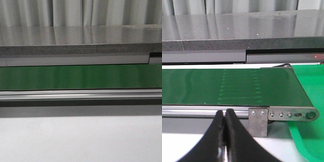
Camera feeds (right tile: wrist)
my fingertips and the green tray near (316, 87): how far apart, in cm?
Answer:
40.1 cm
